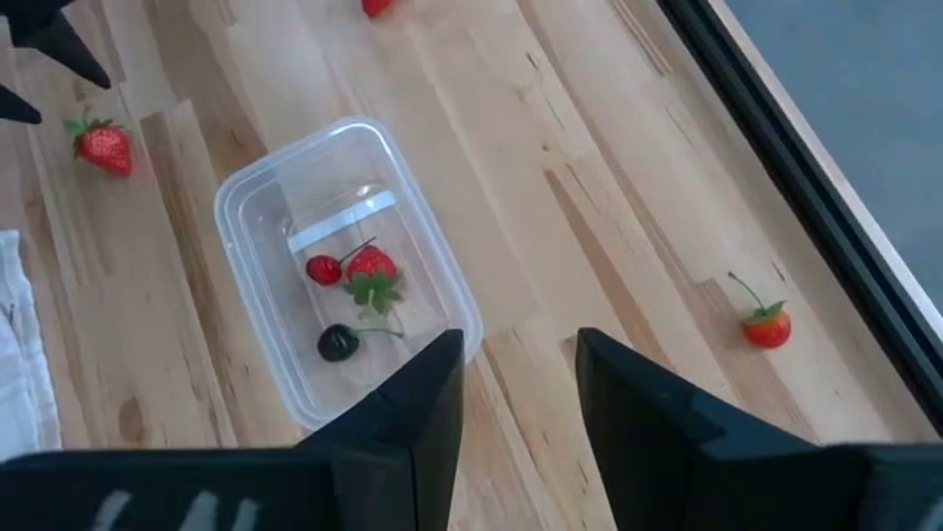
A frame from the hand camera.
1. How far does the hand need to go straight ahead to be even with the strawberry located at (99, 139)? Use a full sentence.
The axial distance from the jaws to the strawberry located at (99, 139) is 10.3 inches.
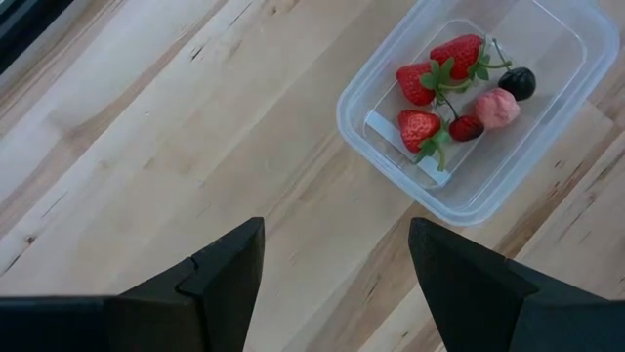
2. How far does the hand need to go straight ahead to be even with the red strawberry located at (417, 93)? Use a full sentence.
The axial distance from the jaws to the red strawberry located at (417, 93) is 5.9 inches.
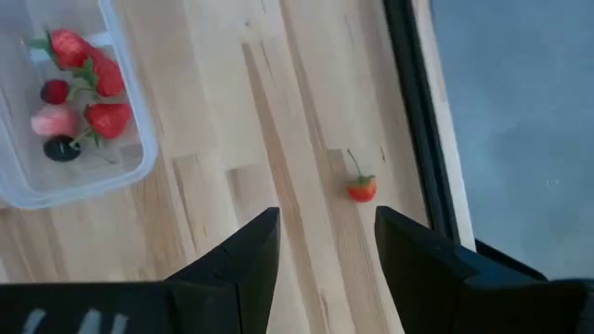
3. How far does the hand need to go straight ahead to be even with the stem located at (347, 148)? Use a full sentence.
The axial distance from the jaws to the stem located at (347, 148) is 7.5 inches.
